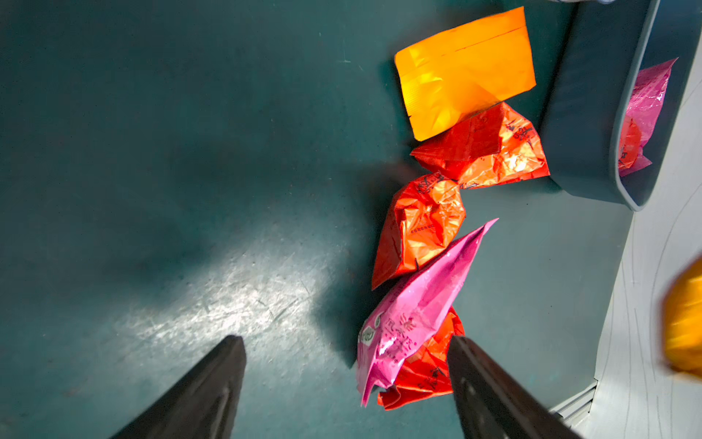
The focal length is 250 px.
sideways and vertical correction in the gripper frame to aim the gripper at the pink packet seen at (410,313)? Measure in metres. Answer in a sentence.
Aligning the claw with the pink packet seen at (410,313) in the gripper's frame takes 0.038 metres right and 0.031 metres down.
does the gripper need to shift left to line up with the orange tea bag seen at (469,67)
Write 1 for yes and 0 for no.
0
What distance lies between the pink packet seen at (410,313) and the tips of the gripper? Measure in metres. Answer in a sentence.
The fingertips are 0.068 metres from the pink packet seen at (410,313).
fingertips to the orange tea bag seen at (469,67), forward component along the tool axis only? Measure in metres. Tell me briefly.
Roughly 0.128 metres ahead of the tips.
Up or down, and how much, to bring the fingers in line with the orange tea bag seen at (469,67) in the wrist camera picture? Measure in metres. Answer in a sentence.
Nudge it 0.096 metres up.
